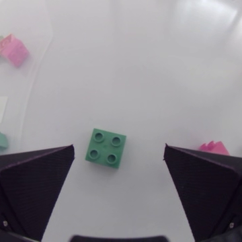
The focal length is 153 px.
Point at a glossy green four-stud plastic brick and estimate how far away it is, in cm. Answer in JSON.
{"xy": [108, 147], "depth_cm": 13.3}
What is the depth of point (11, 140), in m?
0.154
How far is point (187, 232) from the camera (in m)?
0.115
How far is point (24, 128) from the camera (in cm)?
16.0
